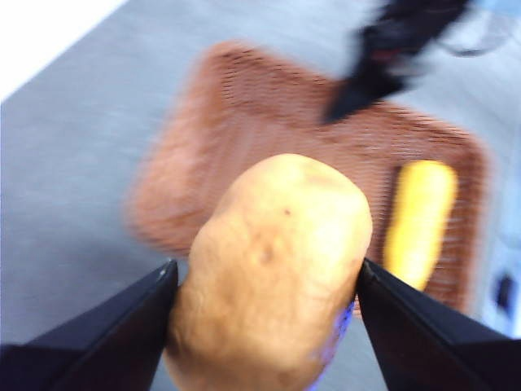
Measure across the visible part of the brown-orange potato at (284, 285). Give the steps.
Actual size ≈ 5.3 cm
Endpoints: (188, 257), (350, 305)
Size in the image = √((350 − 188)² + (305 − 257)²) = 169 px
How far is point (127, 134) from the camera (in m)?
0.556
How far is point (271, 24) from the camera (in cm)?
69.0
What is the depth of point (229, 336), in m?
0.100
